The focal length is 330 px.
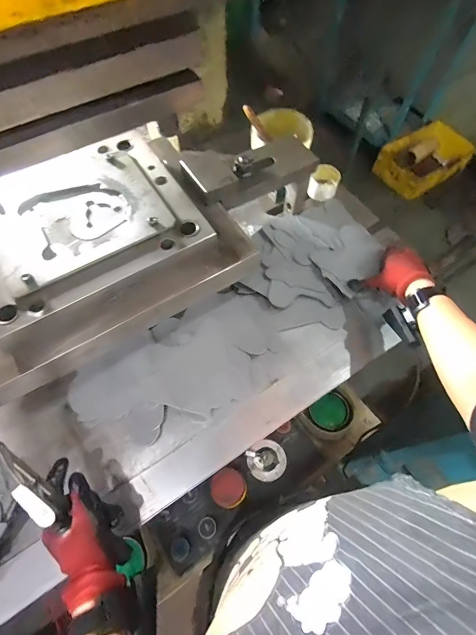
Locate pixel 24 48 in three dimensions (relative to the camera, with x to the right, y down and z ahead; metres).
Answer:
(-0.129, -0.162, 0.200)

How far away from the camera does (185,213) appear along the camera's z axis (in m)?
0.495

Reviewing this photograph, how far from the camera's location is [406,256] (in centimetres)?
56.9

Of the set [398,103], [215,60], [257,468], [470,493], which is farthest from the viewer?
[398,103]

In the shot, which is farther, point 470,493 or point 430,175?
point 430,175

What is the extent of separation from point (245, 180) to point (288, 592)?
1.971 ft

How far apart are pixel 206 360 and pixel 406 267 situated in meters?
0.371

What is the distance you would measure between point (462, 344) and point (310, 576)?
0.351 meters

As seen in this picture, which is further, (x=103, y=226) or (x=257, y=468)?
(x=257, y=468)

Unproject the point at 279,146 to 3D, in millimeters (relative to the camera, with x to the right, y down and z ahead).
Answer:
(86, -352, 683)

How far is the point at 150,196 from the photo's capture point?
1.642 ft

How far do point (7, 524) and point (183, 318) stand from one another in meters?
0.391

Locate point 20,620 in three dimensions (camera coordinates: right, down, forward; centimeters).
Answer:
(-59.1, 82.5, 90.1)

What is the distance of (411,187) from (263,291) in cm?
187.1

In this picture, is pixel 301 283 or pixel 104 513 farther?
pixel 301 283

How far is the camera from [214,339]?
597 mm

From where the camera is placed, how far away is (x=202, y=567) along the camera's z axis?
516 mm

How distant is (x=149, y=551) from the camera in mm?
525

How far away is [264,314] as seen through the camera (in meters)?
0.623

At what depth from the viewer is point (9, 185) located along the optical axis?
533 millimetres

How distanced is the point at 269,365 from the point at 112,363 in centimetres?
27.2

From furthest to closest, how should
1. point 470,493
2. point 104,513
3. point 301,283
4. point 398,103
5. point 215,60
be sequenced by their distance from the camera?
point 398,103
point 215,60
point 301,283
point 104,513
point 470,493

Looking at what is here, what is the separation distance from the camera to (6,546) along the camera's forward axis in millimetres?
463
